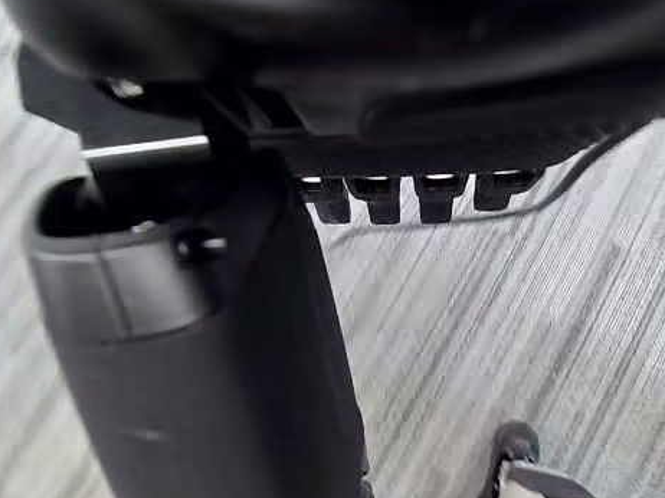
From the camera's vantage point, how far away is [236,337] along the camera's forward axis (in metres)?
0.045

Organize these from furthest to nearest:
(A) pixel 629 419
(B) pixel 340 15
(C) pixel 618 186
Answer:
(C) pixel 618 186 → (A) pixel 629 419 → (B) pixel 340 15

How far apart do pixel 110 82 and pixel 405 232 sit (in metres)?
0.636

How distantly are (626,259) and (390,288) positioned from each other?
33.3cm

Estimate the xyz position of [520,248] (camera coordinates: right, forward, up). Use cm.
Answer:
(27.4, 60.5, 0.1)

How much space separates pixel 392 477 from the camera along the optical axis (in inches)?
21.45

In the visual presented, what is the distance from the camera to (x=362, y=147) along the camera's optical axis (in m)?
0.066

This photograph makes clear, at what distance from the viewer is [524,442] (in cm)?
50.0

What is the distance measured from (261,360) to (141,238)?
0.017 meters

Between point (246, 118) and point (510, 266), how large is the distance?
606 mm

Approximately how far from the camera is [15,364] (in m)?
0.800

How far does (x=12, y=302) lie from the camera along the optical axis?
856 mm

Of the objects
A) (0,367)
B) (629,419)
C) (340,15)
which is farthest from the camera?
(0,367)

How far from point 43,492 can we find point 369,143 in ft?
2.850

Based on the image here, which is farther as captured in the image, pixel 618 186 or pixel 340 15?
pixel 618 186

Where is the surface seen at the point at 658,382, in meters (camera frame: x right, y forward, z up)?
(0.412, 0.489, -0.167)

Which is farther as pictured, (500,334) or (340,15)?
(500,334)

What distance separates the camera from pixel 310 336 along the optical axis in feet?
0.173

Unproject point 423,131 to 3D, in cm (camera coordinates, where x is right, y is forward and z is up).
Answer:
(1.2, 5.7, 1.5)

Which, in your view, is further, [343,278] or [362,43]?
[343,278]

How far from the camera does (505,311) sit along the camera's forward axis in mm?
578

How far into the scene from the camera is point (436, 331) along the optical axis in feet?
1.963

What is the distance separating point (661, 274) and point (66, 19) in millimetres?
679
